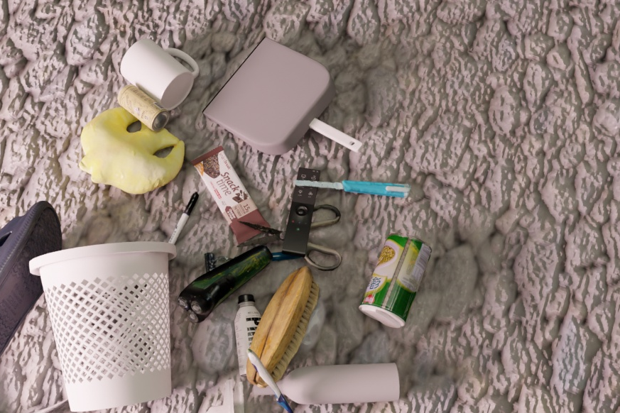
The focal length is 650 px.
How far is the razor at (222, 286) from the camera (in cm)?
93.4
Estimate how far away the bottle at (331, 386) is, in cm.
89.8
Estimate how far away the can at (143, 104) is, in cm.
100.7
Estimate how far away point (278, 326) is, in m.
0.884
